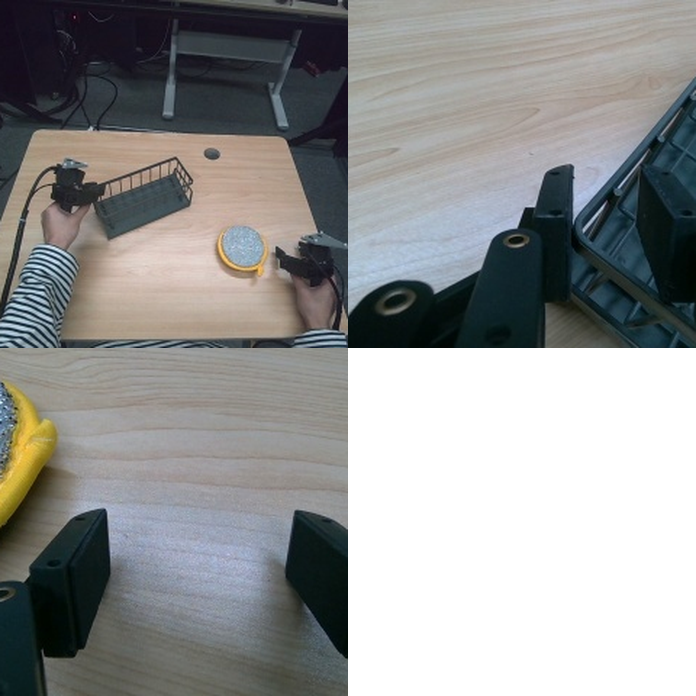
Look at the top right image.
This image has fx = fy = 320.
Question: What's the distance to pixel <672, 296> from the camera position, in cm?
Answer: Depth: 7.4 cm.

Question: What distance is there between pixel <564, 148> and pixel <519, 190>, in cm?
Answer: 4.6 cm

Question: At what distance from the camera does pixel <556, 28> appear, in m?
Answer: Depth: 0.288 m.

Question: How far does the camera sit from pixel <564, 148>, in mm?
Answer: Somewhere near 222 mm.

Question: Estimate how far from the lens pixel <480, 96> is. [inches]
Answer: Roughly 9.6 in.

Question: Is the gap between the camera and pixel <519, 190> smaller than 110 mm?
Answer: no

